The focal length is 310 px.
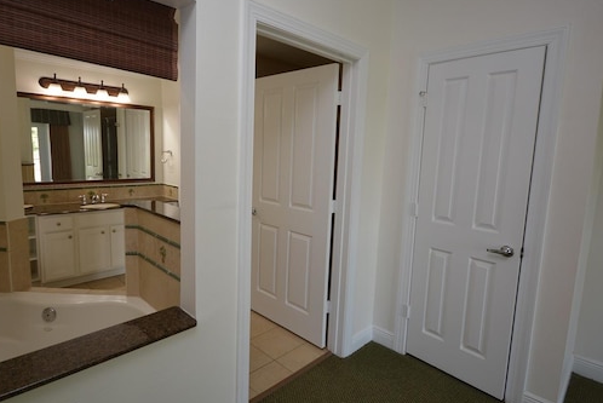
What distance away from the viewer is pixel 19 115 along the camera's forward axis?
2.88 meters

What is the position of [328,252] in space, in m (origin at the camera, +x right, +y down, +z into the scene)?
(0.18, 0.36, 2.30)

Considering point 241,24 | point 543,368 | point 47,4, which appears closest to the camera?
point 47,4

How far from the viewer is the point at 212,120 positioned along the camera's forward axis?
1.32 metres

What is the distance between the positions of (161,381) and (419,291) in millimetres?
1706

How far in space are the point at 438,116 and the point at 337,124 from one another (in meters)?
0.64

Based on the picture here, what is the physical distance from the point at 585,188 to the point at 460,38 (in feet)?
3.50

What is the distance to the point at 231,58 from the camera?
4.40ft

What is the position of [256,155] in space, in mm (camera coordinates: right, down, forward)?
(-402, -401, 2665)

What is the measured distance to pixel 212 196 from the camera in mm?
1371

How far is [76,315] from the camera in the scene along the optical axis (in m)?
2.00

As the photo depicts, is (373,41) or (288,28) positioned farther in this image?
(373,41)

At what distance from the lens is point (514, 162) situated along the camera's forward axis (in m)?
1.87

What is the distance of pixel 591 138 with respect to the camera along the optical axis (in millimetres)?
1667

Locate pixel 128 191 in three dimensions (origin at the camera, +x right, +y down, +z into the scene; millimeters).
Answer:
(-2148, -124, 3716)

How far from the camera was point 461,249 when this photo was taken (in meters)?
2.09

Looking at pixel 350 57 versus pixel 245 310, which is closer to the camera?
pixel 245 310

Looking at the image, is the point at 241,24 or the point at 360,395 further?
the point at 360,395

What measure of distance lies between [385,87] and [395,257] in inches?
48.4

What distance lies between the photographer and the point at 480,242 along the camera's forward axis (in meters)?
2.02

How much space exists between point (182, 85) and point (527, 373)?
2.40 metres

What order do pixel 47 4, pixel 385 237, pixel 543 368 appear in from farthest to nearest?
pixel 385 237 > pixel 543 368 > pixel 47 4

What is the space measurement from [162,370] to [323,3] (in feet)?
6.51
